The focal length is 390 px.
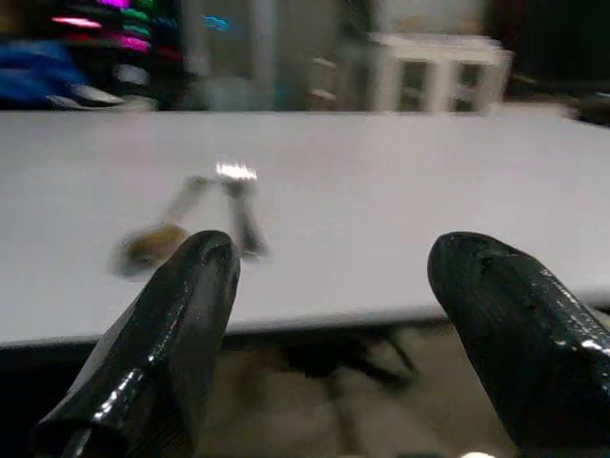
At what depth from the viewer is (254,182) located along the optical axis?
416 mm

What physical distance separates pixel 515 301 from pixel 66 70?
107.1 centimetres

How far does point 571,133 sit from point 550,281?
0.870 metres

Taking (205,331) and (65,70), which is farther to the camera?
(65,70)

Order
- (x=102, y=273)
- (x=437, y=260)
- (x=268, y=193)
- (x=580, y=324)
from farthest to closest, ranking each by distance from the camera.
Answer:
(x=268, y=193) → (x=102, y=273) → (x=437, y=260) → (x=580, y=324)

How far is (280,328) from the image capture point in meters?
0.225

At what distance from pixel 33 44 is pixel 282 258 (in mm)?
924

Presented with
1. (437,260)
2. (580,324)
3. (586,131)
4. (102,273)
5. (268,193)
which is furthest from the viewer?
(586,131)

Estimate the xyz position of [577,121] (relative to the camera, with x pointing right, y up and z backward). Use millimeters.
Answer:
(589, 222, -833)

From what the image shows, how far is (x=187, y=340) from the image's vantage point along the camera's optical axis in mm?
65

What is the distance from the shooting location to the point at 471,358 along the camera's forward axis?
83 mm

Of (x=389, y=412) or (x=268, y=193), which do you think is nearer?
(x=268, y=193)

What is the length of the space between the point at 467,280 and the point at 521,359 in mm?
19

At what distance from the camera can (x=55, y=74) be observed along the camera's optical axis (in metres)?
0.873

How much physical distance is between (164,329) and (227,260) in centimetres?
3.3

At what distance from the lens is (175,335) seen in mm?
62

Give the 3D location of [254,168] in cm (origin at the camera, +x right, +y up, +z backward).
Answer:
(-5.9, 6.6, -45.9)

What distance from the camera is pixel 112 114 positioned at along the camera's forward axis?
786 mm

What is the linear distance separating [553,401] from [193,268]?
0.067 metres

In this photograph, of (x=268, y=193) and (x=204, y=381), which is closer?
(x=204, y=381)

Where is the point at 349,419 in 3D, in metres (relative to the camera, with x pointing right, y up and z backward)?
(0.099, -0.434, -0.860)

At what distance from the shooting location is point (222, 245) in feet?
0.303

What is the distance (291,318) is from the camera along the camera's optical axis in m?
0.225
